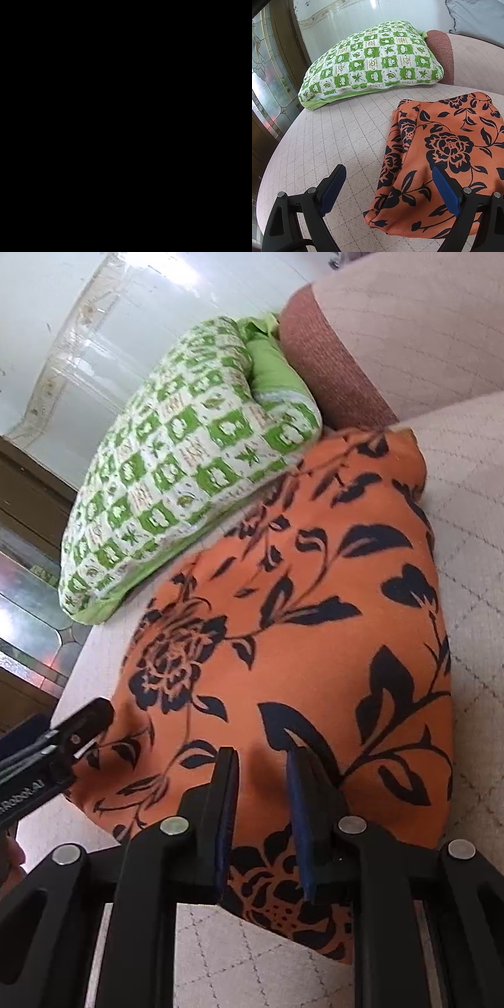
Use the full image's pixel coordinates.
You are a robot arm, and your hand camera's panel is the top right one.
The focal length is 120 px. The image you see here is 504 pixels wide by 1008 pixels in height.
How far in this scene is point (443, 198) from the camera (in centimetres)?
7.3

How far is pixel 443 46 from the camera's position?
34.1 centimetres

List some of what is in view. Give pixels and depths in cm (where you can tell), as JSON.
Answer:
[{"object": "grey cushion", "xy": [491, 23]}, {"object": "stained-glass door", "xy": [256, 77]}, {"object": "backrest", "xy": [495, 64]}, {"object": "pale pink quilted seat", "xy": [341, 135], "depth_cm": 28.5}]

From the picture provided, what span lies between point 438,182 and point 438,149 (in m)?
0.061

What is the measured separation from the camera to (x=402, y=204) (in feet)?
0.329

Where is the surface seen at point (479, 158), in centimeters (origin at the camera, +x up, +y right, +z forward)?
(-4.3, 14.0, 11.4)

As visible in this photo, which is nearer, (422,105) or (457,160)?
(457,160)

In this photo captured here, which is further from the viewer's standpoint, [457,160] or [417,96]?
[417,96]

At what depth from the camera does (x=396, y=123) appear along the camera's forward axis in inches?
8.49

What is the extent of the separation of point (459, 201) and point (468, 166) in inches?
3.50

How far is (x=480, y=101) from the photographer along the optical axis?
171 millimetres

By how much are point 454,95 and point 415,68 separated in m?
0.152

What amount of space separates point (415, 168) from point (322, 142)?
0.806ft

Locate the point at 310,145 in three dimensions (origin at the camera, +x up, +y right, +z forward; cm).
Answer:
(-5.1, -18.8, 28.7)

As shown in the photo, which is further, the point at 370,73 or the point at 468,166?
the point at 370,73

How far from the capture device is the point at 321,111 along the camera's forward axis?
396 mm

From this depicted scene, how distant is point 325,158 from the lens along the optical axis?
245 millimetres

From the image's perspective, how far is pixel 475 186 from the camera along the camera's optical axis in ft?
0.318
